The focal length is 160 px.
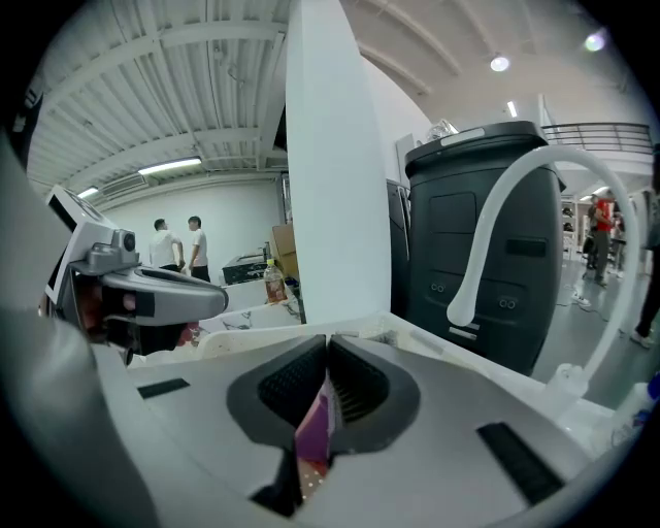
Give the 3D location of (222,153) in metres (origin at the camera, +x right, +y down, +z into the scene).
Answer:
(-2.087, -2.062, 2.260)

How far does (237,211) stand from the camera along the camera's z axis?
318.9 cm

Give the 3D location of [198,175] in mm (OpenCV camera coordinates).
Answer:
(-3025, -1937, 2638)

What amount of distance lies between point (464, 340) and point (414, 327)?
0.321 meters

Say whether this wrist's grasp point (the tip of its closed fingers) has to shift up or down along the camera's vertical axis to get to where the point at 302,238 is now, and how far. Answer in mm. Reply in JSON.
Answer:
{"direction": "up", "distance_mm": 122}

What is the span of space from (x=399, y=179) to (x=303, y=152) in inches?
69.45

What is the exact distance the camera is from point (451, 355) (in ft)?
0.640

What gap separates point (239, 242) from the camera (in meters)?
3.266

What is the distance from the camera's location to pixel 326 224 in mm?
398

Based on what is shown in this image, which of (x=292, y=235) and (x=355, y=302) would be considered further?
(x=292, y=235)

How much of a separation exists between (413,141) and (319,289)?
203.6 centimetres

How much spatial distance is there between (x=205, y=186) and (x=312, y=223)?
4.037m

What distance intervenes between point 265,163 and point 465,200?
11.952 feet

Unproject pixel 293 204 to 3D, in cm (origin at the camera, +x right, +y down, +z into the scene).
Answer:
(-12.5, -18.5, 49.0)

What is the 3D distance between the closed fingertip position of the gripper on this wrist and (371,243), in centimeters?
35.3

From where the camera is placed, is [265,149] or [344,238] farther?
[265,149]

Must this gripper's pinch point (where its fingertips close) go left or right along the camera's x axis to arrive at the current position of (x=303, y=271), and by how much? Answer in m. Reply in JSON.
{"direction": "left", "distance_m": 0.086}

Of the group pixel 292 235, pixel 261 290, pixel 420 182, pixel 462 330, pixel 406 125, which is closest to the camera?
pixel 462 330

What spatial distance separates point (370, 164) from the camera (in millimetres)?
387

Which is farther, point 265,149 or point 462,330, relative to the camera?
point 265,149

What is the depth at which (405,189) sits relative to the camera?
35.48 inches

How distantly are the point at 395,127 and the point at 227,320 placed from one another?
8.471 ft

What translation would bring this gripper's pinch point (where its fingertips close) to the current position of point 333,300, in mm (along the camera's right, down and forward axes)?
(13, 59, 322)

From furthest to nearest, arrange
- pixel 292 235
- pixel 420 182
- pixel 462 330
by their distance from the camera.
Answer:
pixel 292 235 > pixel 420 182 > pixel 462 330

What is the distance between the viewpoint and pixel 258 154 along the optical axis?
2.460 metres

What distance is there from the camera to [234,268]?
1283 millimetres

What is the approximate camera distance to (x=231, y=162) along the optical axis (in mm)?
2681
